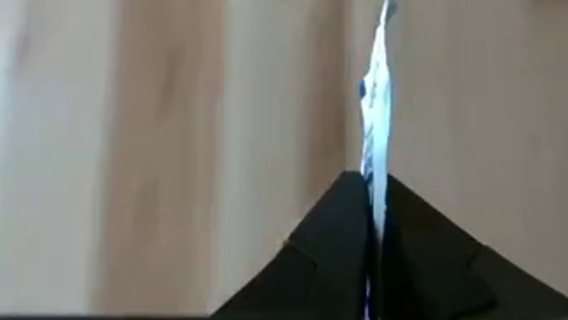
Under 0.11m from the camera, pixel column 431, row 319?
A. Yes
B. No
A
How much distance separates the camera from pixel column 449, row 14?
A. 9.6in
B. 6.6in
B
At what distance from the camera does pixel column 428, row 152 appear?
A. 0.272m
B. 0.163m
B
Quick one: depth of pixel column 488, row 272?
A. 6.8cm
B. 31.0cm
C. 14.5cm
A
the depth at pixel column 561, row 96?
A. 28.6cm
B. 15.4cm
B
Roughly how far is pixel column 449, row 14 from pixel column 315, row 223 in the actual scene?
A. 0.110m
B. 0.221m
A
